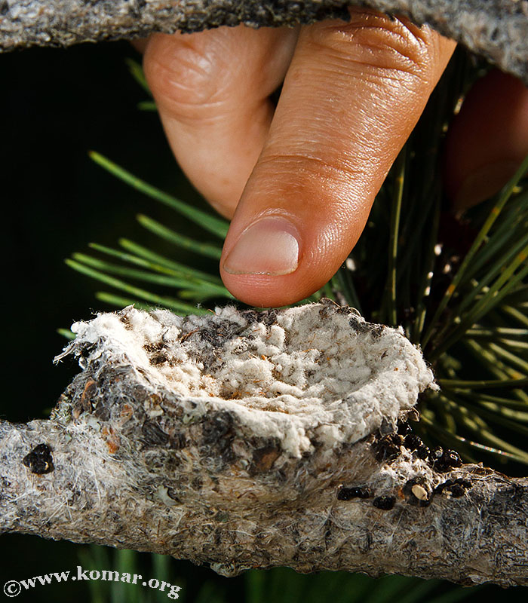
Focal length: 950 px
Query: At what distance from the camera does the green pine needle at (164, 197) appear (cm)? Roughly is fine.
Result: Estimated at 16 centimetres.
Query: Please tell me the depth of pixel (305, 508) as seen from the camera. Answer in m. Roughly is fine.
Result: That's 0.11 metres.
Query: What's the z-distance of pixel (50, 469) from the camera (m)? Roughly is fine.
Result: The camera is 0.11 metres from pixel (50, 469).
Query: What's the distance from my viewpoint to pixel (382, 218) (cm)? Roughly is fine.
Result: The depth is 15 centimetres.
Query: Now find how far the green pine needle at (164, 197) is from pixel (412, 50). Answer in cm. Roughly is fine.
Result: I get 5 centimetres.
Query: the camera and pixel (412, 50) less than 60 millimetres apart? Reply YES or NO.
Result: NO
